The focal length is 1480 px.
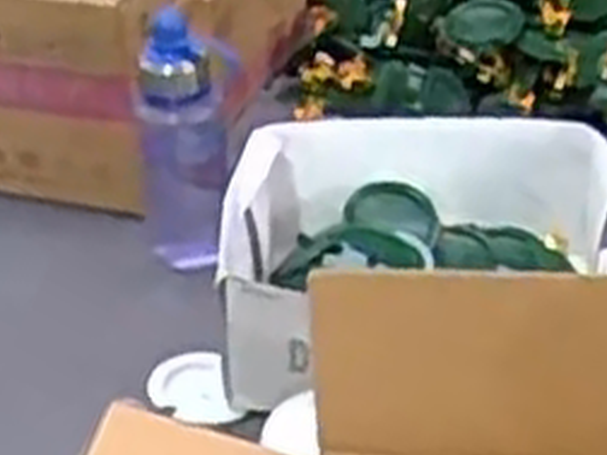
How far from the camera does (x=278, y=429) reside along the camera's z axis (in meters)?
1.027

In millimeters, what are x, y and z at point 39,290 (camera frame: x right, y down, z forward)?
(-221, 52, 1265)

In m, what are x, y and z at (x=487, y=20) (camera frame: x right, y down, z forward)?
(0.177, -0.199, 1.412)

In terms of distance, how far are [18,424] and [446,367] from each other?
1.471 ft

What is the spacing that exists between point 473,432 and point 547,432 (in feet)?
0.138

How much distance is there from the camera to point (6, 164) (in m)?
1.389

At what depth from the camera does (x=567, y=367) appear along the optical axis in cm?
80.9

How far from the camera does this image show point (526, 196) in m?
1.210

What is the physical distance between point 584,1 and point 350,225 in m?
0.366

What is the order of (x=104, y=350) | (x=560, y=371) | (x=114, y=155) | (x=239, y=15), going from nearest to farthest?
(x=560, y=371) < (x=104, y=350) < (x=114, y=155) < (x=239, y=15)

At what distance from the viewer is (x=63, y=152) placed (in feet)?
4.396

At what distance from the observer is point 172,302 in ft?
4.027

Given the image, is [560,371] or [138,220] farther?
[138,220]

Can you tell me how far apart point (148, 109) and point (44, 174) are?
0.211m

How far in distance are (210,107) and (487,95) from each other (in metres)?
0.311

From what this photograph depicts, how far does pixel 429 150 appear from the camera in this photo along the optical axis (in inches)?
47.26

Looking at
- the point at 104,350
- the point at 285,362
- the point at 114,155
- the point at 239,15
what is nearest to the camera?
the point at 285,362

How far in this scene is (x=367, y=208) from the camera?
3.896 ft

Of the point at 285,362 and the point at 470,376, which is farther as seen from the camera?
the point at 285,362

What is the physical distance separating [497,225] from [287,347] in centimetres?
26.3

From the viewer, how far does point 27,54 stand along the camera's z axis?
130.3cm

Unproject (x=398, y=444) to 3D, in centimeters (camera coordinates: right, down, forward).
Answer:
(5.5, 12.5, 86.4)

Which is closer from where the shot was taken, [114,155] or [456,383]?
[456,383]
